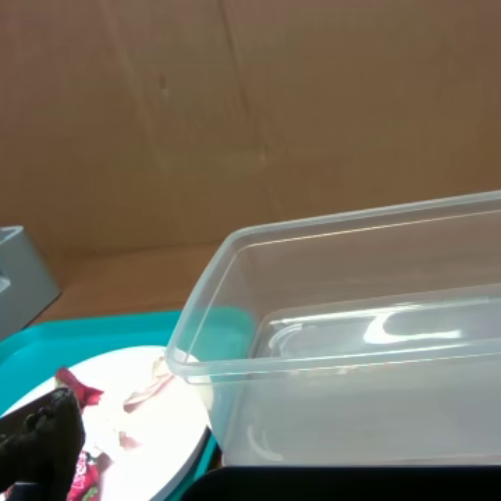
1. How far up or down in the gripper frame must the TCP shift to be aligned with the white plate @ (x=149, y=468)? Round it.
down by 0.20 m
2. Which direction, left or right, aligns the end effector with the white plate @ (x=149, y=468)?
left
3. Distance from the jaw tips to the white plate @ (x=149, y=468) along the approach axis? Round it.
0.15 m
